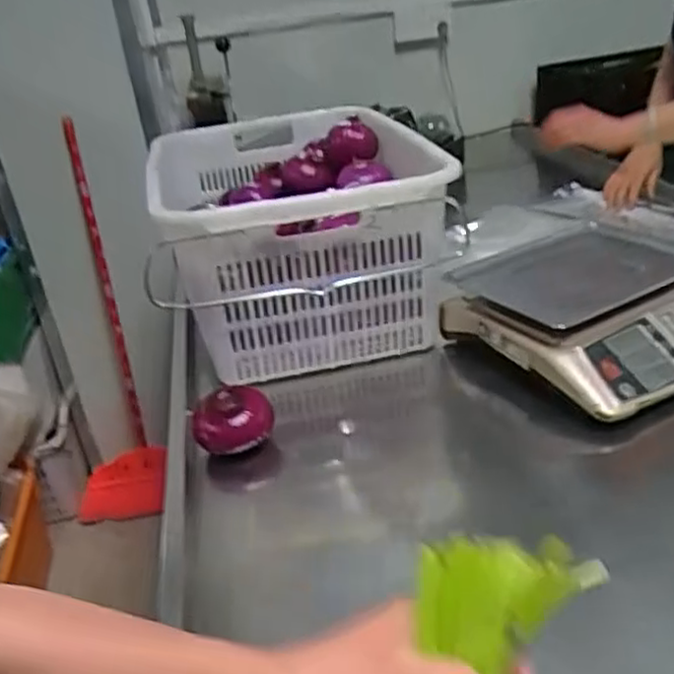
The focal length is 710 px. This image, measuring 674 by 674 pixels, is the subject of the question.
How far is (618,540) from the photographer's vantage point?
704mm

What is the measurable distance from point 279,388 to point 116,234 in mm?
825

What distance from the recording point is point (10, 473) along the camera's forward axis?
1800mm

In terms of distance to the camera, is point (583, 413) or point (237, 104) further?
point (237, 104)

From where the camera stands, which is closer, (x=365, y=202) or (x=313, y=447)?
(x=365, y=202)

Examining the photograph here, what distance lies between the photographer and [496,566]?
0.342 meters

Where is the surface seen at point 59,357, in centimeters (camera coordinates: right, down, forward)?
(-82.4, 6.0, 211.9)

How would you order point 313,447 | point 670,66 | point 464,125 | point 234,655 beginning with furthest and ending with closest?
1. point 464,125
2. point 670,66
3. point 313,447
4. point 234,655

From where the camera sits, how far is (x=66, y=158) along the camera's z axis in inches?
67.01

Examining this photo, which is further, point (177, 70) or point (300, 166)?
point (177, 70)

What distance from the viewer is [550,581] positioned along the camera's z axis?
345 millimetres

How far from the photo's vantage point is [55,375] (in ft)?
6.713

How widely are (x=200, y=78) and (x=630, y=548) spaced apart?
1.489 metres

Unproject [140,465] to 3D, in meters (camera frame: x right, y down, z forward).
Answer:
(-0.548, 0.358, 1.988)

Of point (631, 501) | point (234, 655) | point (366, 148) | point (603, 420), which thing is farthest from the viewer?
point (366, 148)

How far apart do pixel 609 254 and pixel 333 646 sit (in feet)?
3.048

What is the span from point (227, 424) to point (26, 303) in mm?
1065

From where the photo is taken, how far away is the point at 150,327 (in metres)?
1.797

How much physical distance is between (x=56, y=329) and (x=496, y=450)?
1506 millimetres

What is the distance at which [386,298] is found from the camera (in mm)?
1037

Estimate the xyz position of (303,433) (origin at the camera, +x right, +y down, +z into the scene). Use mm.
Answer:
(-49, 142, 1051)

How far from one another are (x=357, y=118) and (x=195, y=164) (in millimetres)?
323

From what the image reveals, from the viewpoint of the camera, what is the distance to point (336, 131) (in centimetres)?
126.7
